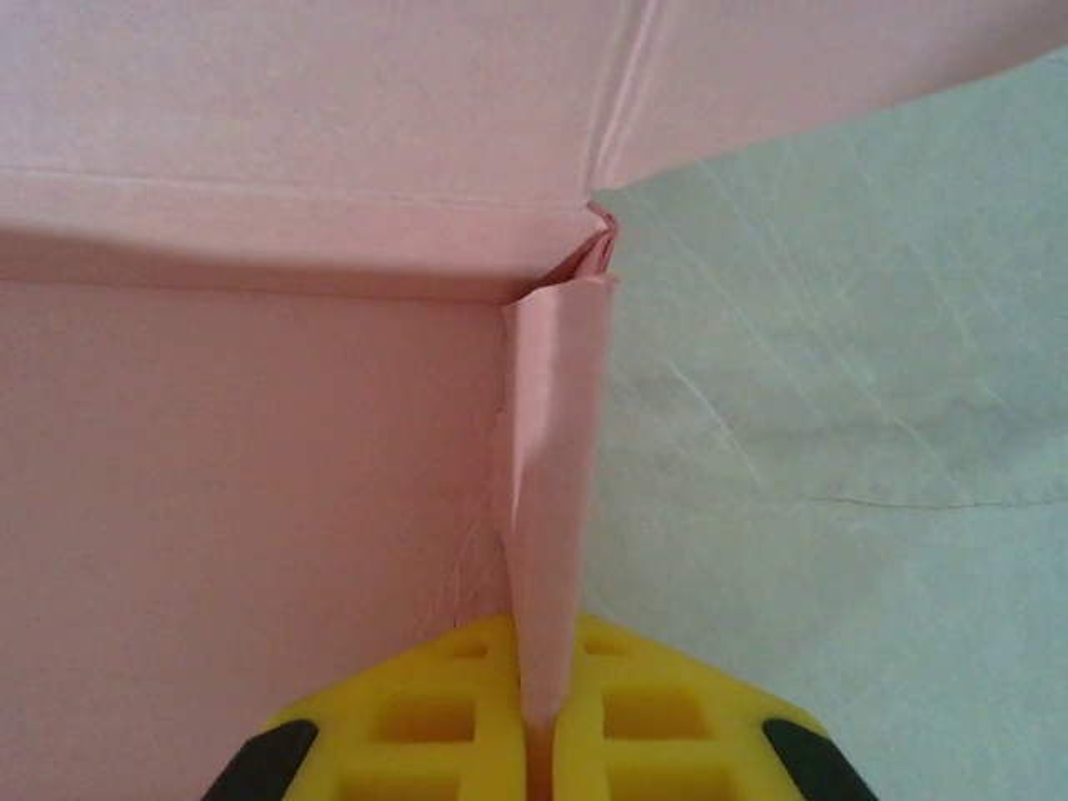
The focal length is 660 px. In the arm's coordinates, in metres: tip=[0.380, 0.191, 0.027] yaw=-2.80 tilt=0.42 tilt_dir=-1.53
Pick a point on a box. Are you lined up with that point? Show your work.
Box: at (251, 501)
Going straight down, the gripper lands at: (525, 613)
Error right in the image ~ -0.043 m
Error up in the image ~ 0.020 m
Image right, in the arm's axes = (cos(yaw), sin(yaw)) = (cos(-2.80), sin(-2.80)) = (-0.942, -0.335)
Image up, in the arm's axes = (-sin(yaw), cos(yaw)) = (0.335, -0.942)
Move = error right * image right + error up * image up = -0.043 * (-0.942, -0.335) + 0.020 * (0.335, -0.942) = (0.047, -0.004) m
Goal = tip + move = (0.380, 0.191) + (0.047, -0.004) = (0.427, 0.187) m
Length of the move = sqrt(0.047**2 + (-0.004)**2) = 0.047 m
Lined up (within 0.02 m)? 0.047 >= 0.02, so no
